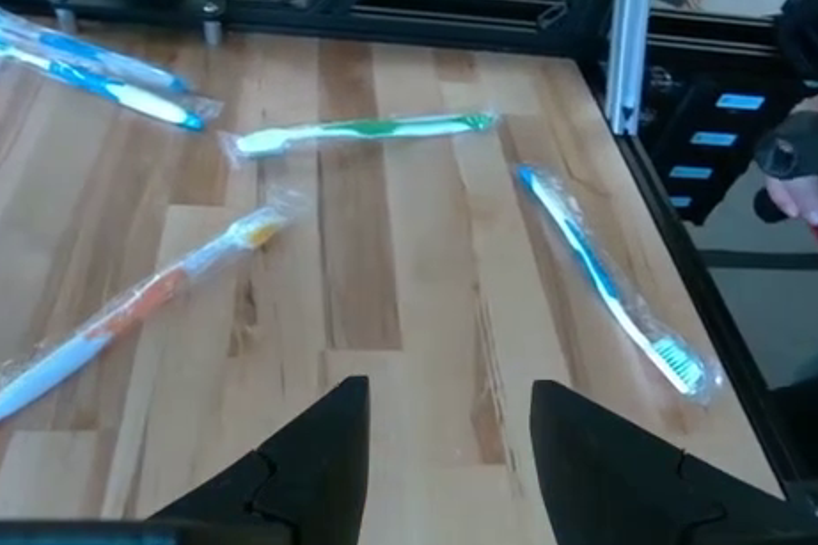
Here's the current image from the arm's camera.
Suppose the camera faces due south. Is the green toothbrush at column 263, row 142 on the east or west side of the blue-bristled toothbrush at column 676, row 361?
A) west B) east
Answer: B
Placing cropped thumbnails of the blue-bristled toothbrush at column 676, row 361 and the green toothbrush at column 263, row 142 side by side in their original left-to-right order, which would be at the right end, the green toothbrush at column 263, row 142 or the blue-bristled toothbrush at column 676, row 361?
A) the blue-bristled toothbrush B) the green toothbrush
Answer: A
